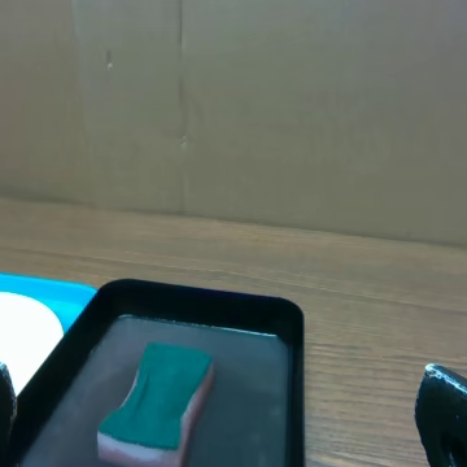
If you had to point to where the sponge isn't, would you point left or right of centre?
right
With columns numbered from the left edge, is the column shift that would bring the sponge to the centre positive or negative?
positive
